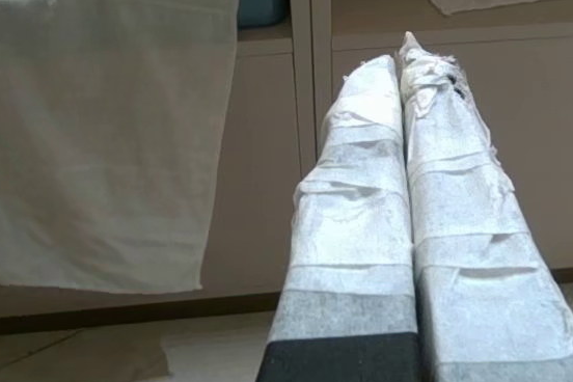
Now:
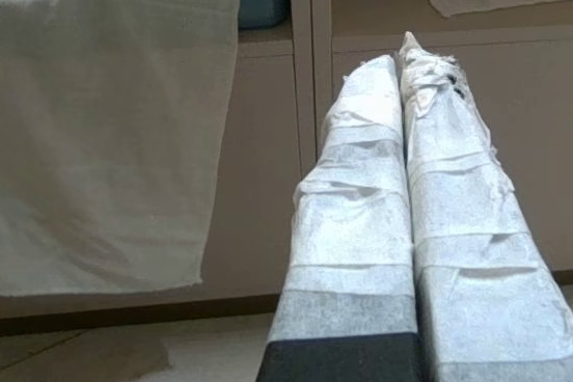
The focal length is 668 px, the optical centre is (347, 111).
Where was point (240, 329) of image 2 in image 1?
[240, 327]
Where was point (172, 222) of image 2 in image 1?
[172, 221]
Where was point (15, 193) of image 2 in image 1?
[14, 192]
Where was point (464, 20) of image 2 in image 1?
[464, 18]
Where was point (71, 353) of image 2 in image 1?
[70, 351]
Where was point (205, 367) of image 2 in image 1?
[204, 366]
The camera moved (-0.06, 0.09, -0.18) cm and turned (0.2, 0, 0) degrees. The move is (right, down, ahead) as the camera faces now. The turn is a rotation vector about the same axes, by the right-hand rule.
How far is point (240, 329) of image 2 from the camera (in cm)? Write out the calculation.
Same point in image 1: (240, 327)
Lens distortion: small
Corrected for the turn = (240, 327) rotated by (-0.2, 0, 0) degrees = (240, 330)
Disparity in y = 330 - 329 = 1 px, too small to triangulate
Estimated depth ≈ 78.7 cm
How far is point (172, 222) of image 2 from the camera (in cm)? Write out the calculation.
Same point in image 1: (172, 221)
Lens distortion: small
Corrected for the turn = (172, 221) rotated by (-0.2, 0, 0) degrees = (172, 223)
Disparity in y = 223 - 222 = 1 px, too small to triangulate
Estimated depth ≈ 60.5 cm
